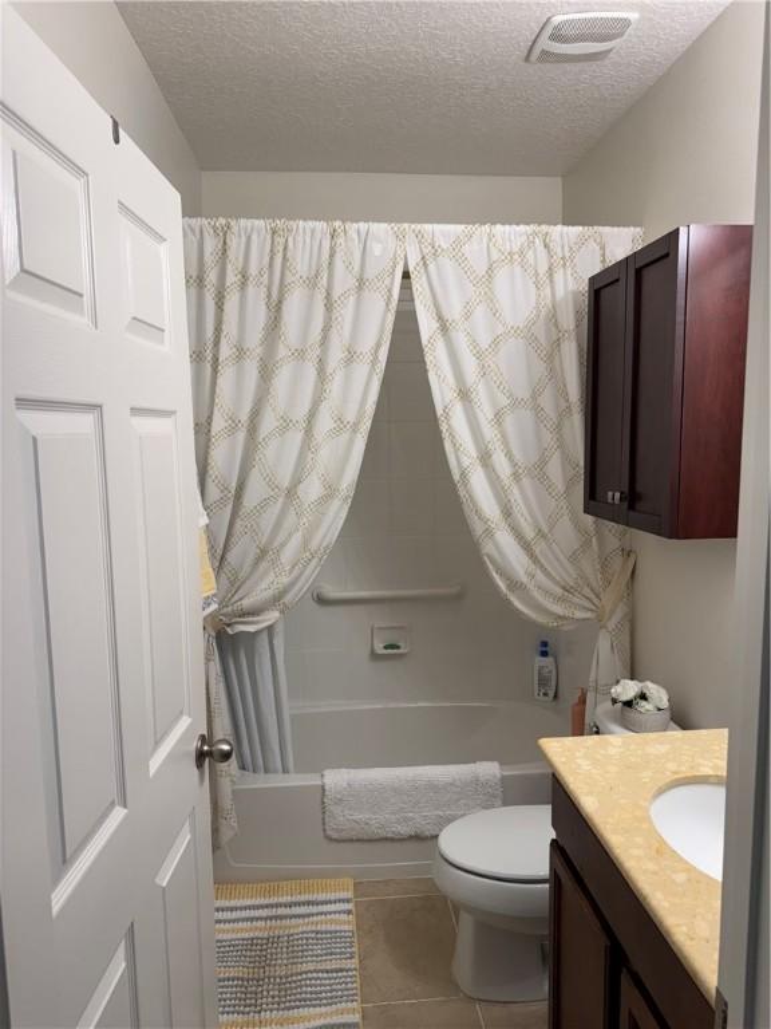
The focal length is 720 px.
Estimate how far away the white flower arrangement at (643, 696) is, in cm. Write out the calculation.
Endpoints: (609, 693), (669, 699)
Physical span ≈ 16.6 cm
Span in pixels = √((669 - 609)² + (699 - 693)²) = 60 px
Depth = focal length × physical span / span in pixels = 720 × 16.6 / 60 = 199.2 cm
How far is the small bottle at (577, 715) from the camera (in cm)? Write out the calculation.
Endpoints: (579, 688), (577, 736)
Physical span ≈ 16.5 cm
Span in pixels = √((579 - 577)² + (736 - 688)²) = 48 px
Depth = focal length × physical span / span in pixels = 720 × 16.5 / 48 = 247.5 cm
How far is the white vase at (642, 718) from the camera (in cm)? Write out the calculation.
Endpoints: (620, 719), (671, 721)
Physical span ≈ 13.9 cm
Span in pixels = √((671 - 620)² + (721 - 719)²) = 51 px
Depth = focal length × physical span / span in pixels = 720 × 13.9 / 51 = 196.2 cm
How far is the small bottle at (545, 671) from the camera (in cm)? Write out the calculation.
Endpoints: (545, 639), (545, 702)
Physical span ≈ 29.5 cm
Span in pixels = 702 - 639 = 63 px
Depth = focal length × physical span / span in pixels = 720 × 29.5 / 63 = 337.1 cm
